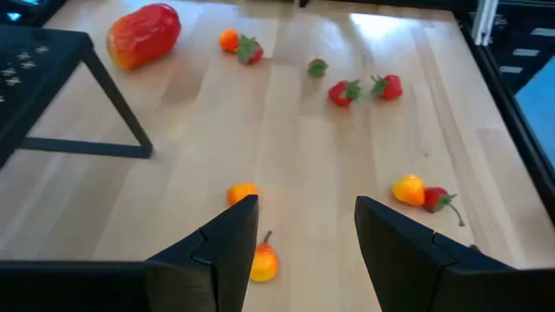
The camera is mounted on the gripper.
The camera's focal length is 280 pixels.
[request] In the gripper's frame of reference, is the strawberry seen at (388, 89) up or down from the jaws' axis, and how much, in inches? Tell me briefly.
[reply] Shift 0.6 inches up to line up.
[request] Is the strawberry seen at (388, 89) to the gripper's left or to its right? Tell me briefly.
[reply] Confirmed: right.
[request] With 5.8 inches more along my pointing direction, would I still be short of the strawberry seen at (388, 89)? Answer yes or no.
[reply] Yes
